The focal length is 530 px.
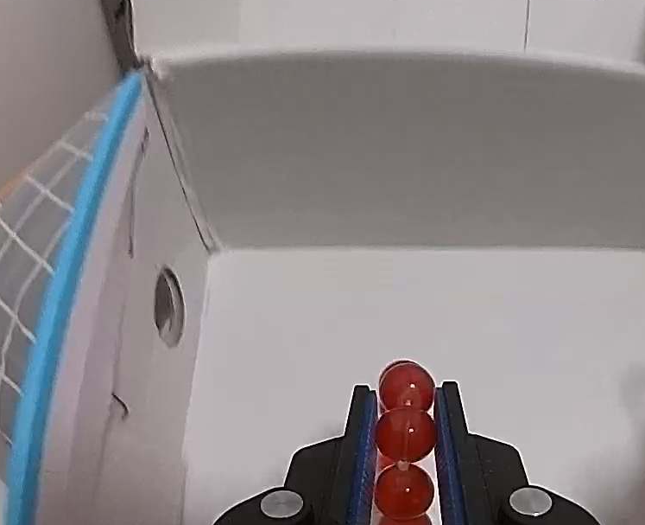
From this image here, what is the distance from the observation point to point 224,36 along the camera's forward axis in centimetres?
32.5

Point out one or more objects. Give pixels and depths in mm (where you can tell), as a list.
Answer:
- red bead bracelet (406, 471)
- open white cardboard box (476, 160): 221 mm

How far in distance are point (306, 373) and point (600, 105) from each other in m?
0.175

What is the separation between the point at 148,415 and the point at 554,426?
175mm

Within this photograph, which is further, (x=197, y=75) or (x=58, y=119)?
(x=58, y=119)

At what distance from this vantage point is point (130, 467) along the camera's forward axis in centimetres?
16.8

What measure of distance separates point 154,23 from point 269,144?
2.84 inches

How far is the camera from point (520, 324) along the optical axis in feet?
0.811

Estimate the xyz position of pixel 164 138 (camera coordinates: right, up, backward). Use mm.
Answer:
(-67, 51, -211)

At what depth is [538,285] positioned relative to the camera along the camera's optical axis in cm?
25.8

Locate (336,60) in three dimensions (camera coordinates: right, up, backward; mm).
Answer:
(3, 73, -183)

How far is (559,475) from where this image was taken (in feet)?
0.668

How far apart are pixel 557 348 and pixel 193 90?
20.1 cm

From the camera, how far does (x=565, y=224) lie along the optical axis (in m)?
0.253

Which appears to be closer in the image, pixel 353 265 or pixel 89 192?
pixel 89 192

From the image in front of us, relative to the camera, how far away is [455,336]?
0.809 feet

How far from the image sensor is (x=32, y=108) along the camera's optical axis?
671mm

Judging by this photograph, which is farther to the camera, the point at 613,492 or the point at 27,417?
the point at 613,492
